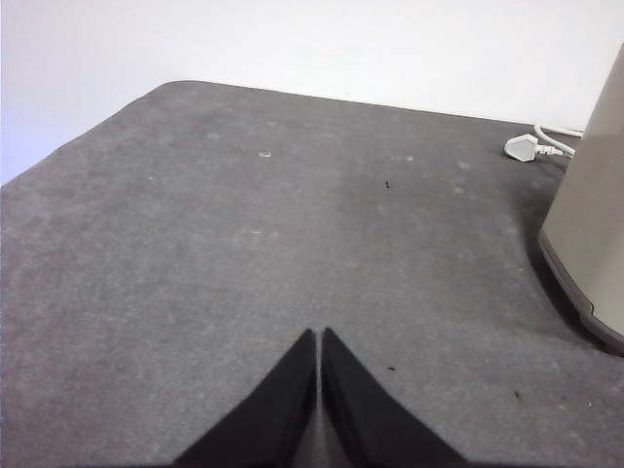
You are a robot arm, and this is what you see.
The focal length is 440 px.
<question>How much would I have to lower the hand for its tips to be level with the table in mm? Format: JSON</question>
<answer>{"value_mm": 119}</answer>
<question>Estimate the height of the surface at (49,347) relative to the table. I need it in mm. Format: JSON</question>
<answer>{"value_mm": 0}</answer>
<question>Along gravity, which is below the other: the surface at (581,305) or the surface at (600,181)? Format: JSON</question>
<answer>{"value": "surface at (581,305)"}</answer>
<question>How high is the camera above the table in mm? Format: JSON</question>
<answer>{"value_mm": 211}</answer>
